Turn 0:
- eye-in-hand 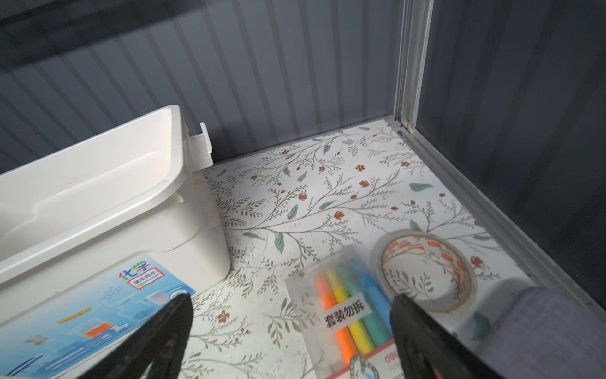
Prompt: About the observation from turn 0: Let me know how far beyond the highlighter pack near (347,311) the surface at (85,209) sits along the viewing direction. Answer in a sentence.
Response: From the camera, the surface at (85,209) is more distant than the highlighter pack near (347,311) by 13.3 cm.

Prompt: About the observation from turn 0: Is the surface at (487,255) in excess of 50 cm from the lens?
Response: no

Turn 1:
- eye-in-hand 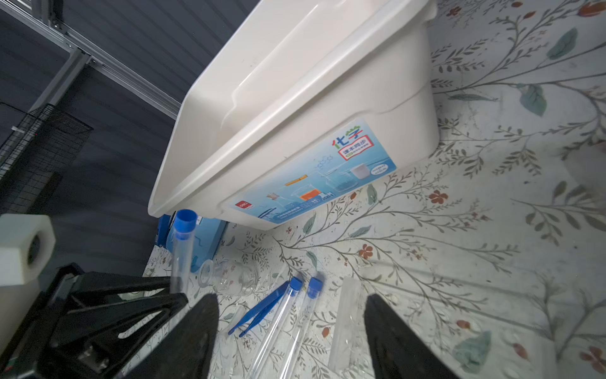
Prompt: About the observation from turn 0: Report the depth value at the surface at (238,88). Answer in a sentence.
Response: The camera is separated from the surface at (238,88) by 45.7 cm.

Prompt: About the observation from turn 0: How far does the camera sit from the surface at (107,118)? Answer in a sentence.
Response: Measured from the camera, the surface at (107,118) is 47.3 cm away.

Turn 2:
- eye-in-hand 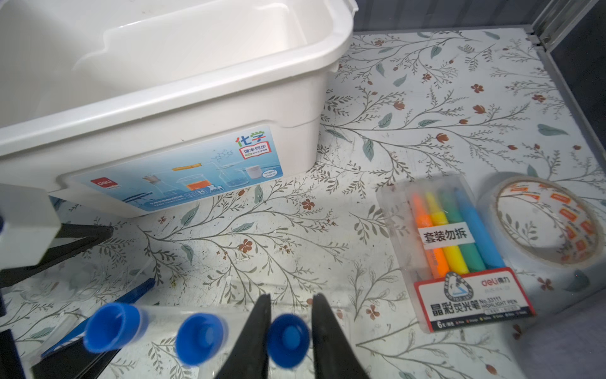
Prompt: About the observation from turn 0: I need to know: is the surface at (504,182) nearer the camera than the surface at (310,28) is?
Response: yes

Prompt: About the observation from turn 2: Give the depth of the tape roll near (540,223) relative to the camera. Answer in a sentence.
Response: The estimated depth of the tape roll near (540,223) from the camera is 22.8 cm.

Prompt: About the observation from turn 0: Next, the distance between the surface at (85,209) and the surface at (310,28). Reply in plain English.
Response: Straight-line distance, the surface at (85,209) to the surface at (310,28): 49.4 cm.

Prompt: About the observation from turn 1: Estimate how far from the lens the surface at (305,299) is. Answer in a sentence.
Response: The surface at (305,299) lies at roughly 26.6 cm from the camera.

